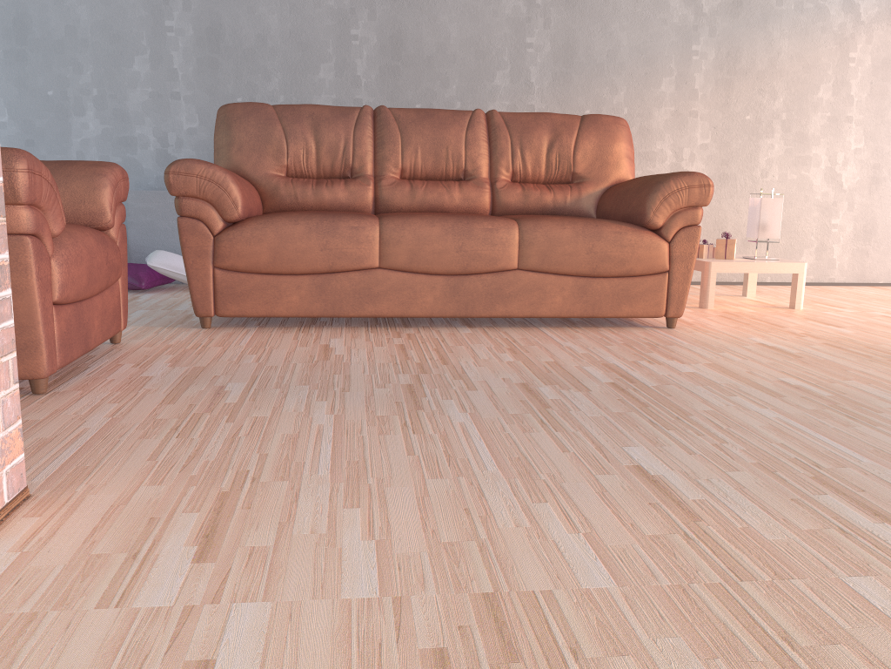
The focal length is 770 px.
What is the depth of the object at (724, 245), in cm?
407.0
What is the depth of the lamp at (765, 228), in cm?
410.9
